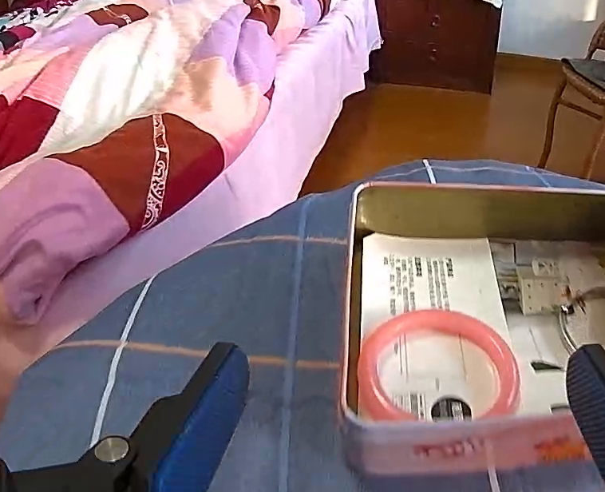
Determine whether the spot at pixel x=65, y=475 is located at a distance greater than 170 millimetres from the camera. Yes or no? no
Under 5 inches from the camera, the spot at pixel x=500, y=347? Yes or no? no
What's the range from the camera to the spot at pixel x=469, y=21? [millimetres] 1792 millimetres
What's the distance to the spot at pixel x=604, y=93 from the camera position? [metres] 0.970 metres
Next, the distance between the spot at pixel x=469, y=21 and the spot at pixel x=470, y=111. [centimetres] 39.0 centimetres
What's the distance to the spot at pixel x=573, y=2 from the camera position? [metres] 1.898 metres
